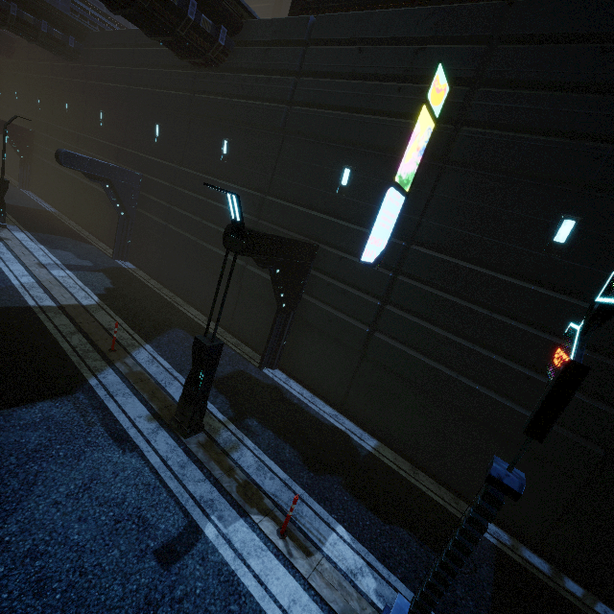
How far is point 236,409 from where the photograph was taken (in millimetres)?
8844

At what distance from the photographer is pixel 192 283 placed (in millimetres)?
14852

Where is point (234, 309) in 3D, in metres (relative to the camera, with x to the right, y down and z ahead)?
(-3.15, 0.10, 13.34)

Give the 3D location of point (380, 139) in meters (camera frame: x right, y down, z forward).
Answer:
(2.19, -4.99, 9.15)

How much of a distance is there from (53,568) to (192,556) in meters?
1.89

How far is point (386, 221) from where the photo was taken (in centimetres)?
819

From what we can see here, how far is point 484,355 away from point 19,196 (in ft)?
108

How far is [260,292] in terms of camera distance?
1211 cm

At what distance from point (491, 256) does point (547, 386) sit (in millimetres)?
4817

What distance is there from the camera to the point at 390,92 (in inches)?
351

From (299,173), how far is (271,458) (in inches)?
365

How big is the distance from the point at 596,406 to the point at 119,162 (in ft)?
77.3

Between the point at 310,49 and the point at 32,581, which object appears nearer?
the point at 32,581

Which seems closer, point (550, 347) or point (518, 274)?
point (550, 347)

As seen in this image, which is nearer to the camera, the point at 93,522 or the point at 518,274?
the point at 93,522

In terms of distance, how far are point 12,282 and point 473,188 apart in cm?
1572

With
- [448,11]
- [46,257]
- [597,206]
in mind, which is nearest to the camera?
[597,206]

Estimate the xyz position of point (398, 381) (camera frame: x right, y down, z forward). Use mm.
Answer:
(2798, 2271, 9375)

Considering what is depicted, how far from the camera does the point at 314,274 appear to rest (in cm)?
1066

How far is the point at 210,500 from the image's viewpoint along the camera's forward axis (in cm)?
605

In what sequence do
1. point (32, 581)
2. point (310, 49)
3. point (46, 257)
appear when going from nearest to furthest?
1. point (32, 581)
2. point (310, 49)
3. point (46, 257)

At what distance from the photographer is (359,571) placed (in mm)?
5711

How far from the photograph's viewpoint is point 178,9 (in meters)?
10.5
